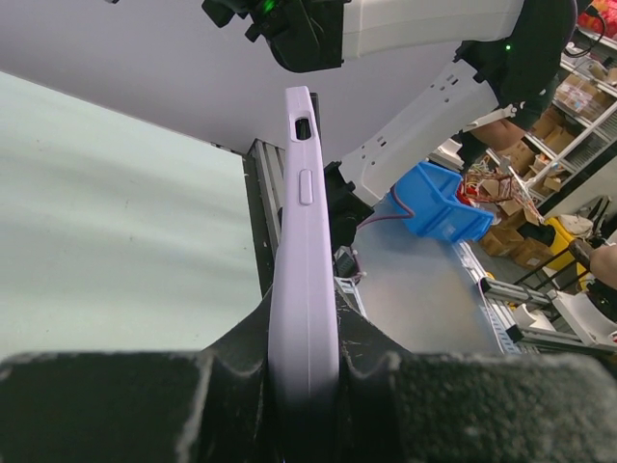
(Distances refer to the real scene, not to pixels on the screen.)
**Please estimate how far point (270,73) lies from point (309,80).**
Best guess: 0.077 m.

**how far away is point (590,94) from point (538,363)**
roughly 4.525 m

**Compare the depth of point (524,212) and point (538,363). Which is farther?**
It would be point (524,212).

